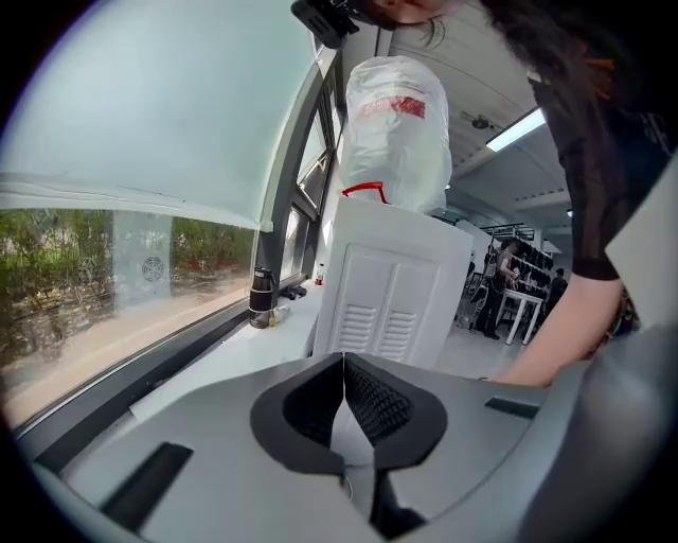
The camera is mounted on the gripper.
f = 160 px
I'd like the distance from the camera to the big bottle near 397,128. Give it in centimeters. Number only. 25.3
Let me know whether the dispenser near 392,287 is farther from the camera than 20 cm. Yes
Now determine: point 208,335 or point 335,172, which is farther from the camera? point 335,172
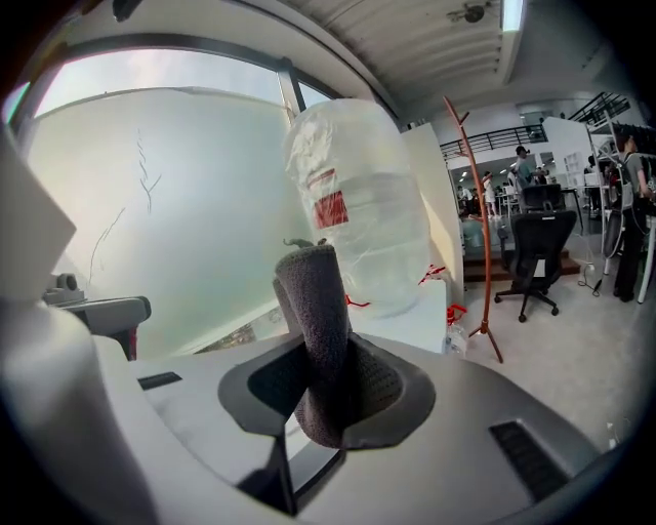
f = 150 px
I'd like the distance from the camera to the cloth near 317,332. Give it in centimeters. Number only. 8.8
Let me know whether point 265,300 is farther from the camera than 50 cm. Yes
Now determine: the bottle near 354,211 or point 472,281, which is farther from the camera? point 472,281
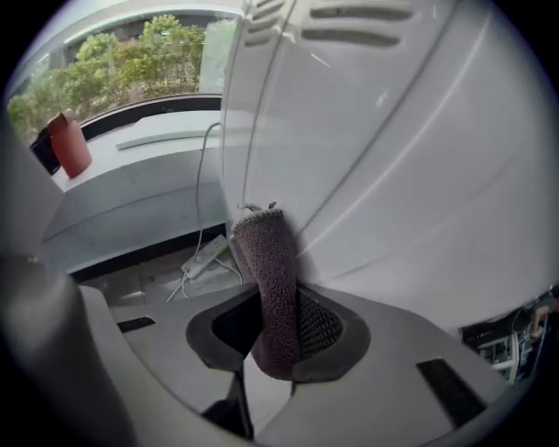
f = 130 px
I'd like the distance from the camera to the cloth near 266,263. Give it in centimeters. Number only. 9.3
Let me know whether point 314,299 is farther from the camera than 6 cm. Yes
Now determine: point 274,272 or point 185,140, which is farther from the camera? point 185,140
